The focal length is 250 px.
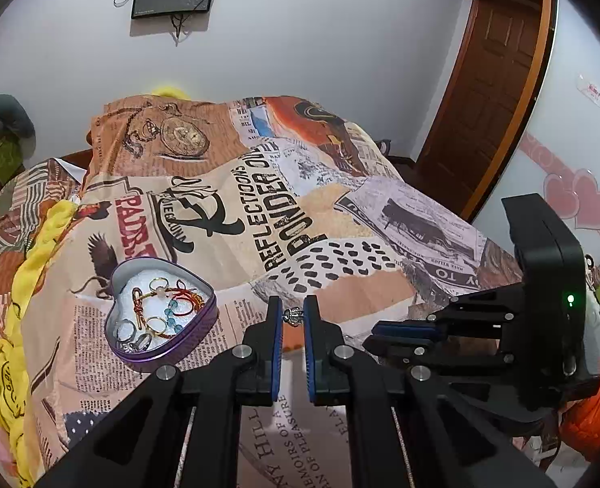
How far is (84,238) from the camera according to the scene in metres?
0.202

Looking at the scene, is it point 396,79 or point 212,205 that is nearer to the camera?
point 212,205

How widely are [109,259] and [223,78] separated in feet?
4.320

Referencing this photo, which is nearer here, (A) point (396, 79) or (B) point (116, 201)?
(B) point (116, 201)

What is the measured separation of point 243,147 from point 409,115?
6.003 feet

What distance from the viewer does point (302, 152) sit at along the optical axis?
0.460 meters

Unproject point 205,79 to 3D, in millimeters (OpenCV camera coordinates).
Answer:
(-511, -899, 1071)

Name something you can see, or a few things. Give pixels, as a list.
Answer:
- charm (292,314)

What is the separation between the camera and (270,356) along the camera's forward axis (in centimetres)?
7.8

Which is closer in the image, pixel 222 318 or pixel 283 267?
pixel 222 318

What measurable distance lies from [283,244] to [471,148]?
198.1 cm

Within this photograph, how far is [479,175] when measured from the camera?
147.1 centimetres

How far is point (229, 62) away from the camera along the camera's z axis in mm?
1045

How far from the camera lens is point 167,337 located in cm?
16.0

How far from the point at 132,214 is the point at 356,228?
273 millimetres

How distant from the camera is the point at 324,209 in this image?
0.294 metres

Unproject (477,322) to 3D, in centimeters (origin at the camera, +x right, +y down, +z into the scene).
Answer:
(12.7, 5.6, 13.8)

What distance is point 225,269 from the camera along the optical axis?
0.814 ft
